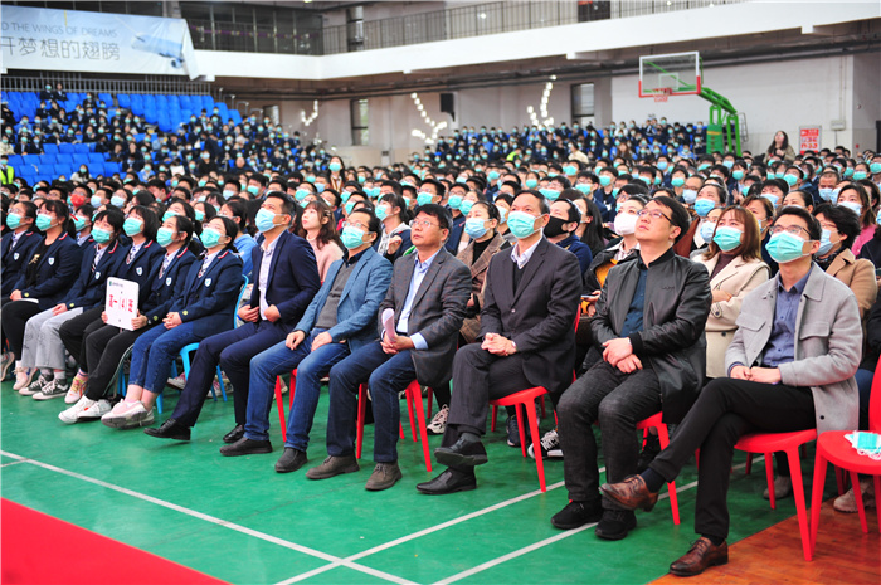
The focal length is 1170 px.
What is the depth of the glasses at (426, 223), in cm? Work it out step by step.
Edges: (411, 223), (438, 226)
Real size ≈ 14.1 cm
Size in pixels = sqrt((438 - 411)^2 + (226 - 223)^2) = 27 px
Depth = focal length * real size / size in pixels = 1170 * 14.1 / 27 = 611.0 cm
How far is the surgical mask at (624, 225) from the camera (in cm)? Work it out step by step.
Edges: (613, 223), (635, 223)
Real size ≈ 11.5 cm
Size in pixels = 635 - 613 = 22 px
Depth = focal length * real size / size in pixels = 1170 * 11.5 / 22 = 611.6 cm
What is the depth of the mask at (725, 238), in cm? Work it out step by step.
Edges: (712, 238), (741, 238)
Real size ≈ 14.0 cm
Size in pixels = 741 - 712 = 29 px
Depth = focal length * real size / size in pixels = 1170 * 14.0 / 29 = 564.8 cm
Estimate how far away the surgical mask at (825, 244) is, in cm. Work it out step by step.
Edges: (826, 229), (817, 256)
Real size ≈ 13.3 cm
Size in pixels = sqrt((826 - 817)^2 + (256 - 229)^2) = 28 px
Depth = focal length * real size / size in pixels = 1170 * 13.3 / 28 = 555.8 cm
